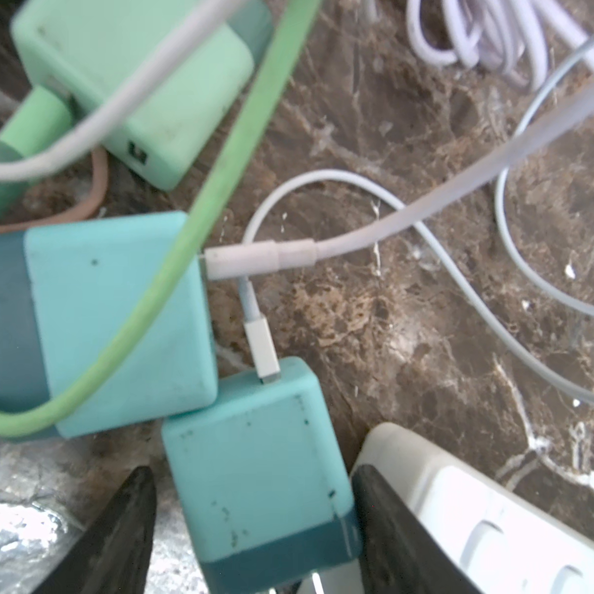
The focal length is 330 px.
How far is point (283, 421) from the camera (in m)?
0.077
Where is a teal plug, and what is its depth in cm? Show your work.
Location: (259, 478)
Edge pixels: (182, 505), (341, 454)
Size in the image = sqrt((341 - 182)**2 + (505 - 454)**2) = 167 px
True size ~ 3.9 cm
Distance = focal length * true size / size in the image = 330 * 3.9 / 167 = 7.7 cm
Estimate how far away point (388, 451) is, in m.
0.102
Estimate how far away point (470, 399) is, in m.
0.134
